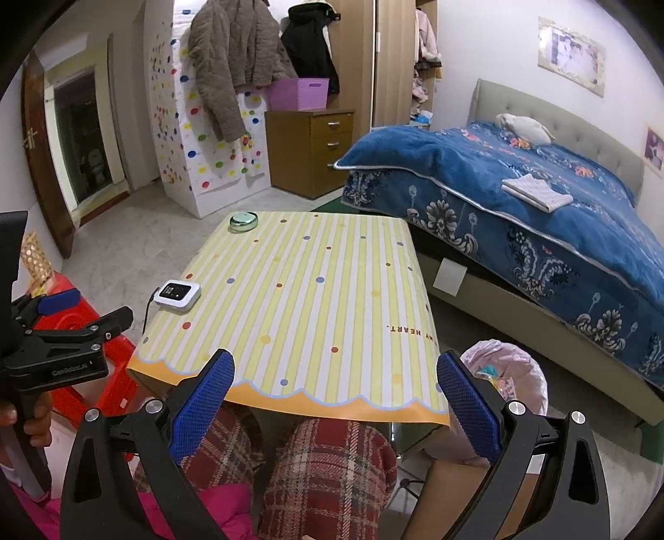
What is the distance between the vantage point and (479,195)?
1.684ft

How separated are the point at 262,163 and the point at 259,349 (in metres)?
1.663

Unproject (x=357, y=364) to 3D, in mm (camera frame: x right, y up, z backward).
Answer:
(28, -107, -323)

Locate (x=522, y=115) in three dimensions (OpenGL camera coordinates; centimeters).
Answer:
(161.9, 145.0, -140.5)

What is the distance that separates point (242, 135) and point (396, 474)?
1594mm

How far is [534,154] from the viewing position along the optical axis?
1253 mm

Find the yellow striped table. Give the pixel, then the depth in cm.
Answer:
[316, 315], 38.4 cm

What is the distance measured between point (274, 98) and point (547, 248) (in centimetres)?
169.4

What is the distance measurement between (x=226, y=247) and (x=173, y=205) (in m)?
1.694

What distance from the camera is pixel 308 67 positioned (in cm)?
124.7

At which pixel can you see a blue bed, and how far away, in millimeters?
[540,200], 426 millimeters

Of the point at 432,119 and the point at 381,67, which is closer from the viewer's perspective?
the point at 381,67

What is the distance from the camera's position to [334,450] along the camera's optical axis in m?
0.236

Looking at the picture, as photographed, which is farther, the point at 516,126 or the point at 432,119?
the point at 432,119

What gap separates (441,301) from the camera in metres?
0.975

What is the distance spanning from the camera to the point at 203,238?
1.334m

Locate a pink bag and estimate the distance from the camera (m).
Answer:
[508, 386], 0.484 m

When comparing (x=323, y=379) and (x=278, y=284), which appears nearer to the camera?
(x=323, y=379)

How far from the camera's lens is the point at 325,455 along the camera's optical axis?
23.1 centimetres

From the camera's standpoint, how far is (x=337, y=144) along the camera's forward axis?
151.6cm
